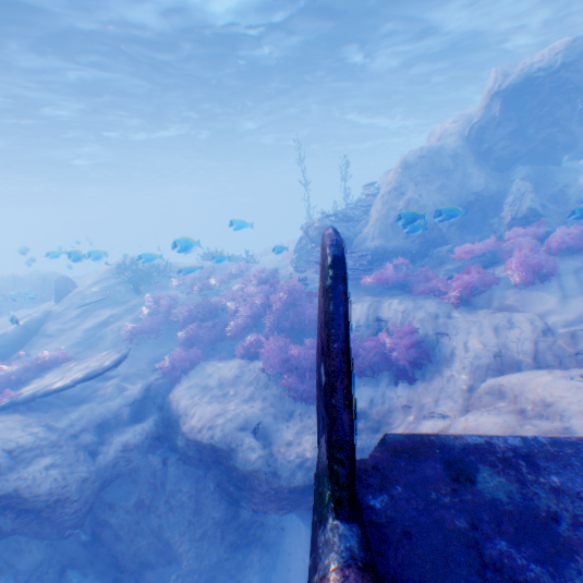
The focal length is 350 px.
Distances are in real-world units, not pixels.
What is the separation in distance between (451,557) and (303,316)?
980cm

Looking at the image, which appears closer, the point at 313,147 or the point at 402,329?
the point at 402,329

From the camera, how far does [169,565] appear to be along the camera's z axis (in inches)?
345

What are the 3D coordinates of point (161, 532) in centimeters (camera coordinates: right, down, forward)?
(-328, 610, 846)

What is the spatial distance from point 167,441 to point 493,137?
16031 mm

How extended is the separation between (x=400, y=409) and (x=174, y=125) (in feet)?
92.4

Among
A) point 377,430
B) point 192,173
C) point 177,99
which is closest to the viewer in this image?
point 377,430

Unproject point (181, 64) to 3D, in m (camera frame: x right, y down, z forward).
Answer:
(-5.79, -11.81, 18.90)

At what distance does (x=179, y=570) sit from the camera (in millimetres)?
8743

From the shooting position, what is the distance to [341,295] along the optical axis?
189cm

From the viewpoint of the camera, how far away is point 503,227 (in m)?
11.9

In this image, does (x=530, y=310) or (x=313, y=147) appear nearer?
(x=530, y=310)

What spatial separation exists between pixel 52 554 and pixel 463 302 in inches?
475

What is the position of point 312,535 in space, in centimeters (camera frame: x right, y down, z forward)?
(11, 131, 180)

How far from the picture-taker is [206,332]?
42.0 ft

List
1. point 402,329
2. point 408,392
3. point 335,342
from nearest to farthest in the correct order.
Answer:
point 335,342 < point 408,392 < point 402,329

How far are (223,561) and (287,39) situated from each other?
21.8 m

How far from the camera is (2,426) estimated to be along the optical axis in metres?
7.83

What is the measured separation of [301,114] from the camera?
1172 inches

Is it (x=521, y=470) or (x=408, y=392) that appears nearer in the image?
(x=521, y=470)

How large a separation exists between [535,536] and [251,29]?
20155mm

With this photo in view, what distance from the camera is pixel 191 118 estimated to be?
88.6 ft

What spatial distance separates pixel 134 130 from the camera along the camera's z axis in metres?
27.9
